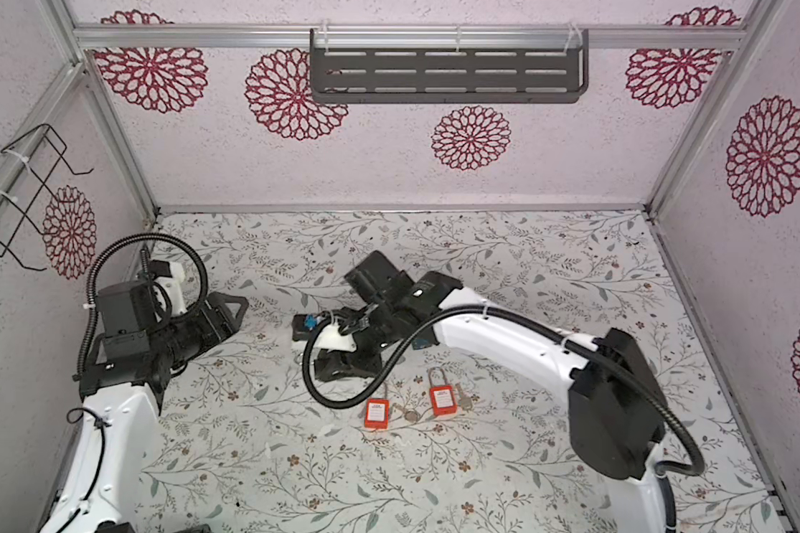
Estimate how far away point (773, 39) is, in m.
0.921
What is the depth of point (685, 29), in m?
0.953
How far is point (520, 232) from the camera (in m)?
1.200
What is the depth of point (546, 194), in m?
1.267
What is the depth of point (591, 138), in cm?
114.5
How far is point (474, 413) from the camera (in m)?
0.929
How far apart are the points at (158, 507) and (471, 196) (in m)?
0.897
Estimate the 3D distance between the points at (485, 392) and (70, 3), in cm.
98.0
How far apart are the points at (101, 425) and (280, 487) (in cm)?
40.9
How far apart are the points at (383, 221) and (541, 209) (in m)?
0.372
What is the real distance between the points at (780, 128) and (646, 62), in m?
0.255
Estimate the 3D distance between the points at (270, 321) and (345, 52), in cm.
52.1
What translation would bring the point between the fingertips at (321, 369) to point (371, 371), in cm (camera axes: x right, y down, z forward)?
7.9, -1.1, -7.6
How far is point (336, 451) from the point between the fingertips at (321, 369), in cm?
15.8
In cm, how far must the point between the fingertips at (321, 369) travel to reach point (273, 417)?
16.4
